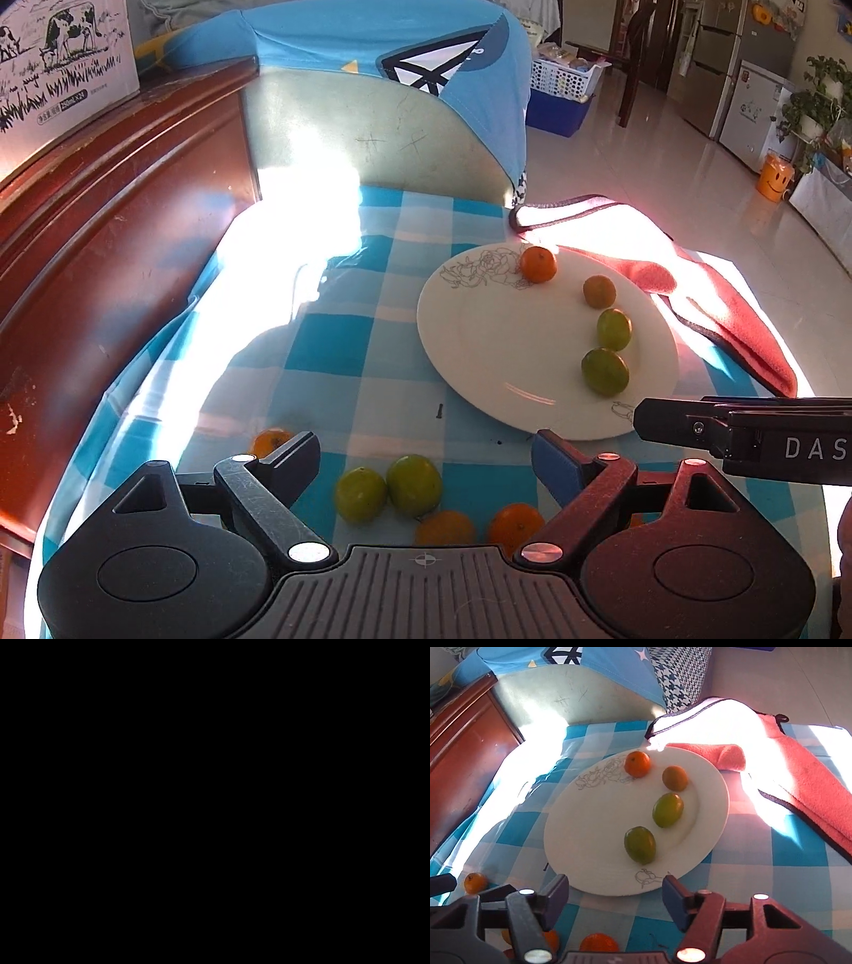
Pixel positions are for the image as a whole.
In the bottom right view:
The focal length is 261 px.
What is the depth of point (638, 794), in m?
0.30
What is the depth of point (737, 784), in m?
0.26
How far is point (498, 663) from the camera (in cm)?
39.1
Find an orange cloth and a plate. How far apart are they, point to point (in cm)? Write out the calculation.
Orange cloth: pixel (827, 801), depth ≈ 17.1 cm
Plate: pixel (590, 836), depth ≈ 28.1 cm
Difference in the image plane ≈ 21.7 cm
Depth difference = 28.1 - 17.1 = 11.0 cm
Distance = sqrt(difference in the image plane^2 + depth difference^2) = sqrt(21.7^2 + 11.0^2) = 24.3 cm
